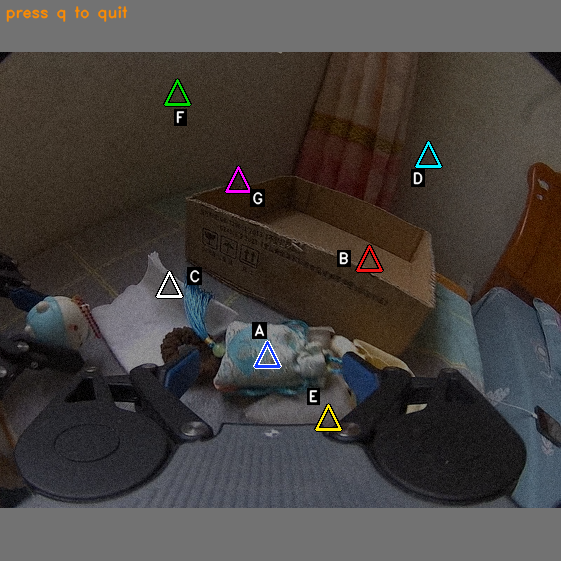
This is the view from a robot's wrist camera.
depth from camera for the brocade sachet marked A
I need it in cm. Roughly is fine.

16 centimeters

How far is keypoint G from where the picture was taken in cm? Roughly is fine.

62 centimeters

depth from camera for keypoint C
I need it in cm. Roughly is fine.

23 centimeters

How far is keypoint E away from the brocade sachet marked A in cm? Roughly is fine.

6 centimeters

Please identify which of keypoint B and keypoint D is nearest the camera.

Keypoint B

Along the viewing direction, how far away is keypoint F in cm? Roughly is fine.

33 centimeters

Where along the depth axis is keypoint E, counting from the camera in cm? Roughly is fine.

15 centimeters

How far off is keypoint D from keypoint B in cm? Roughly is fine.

94 centimeters

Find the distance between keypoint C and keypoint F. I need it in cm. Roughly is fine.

36 centimeters

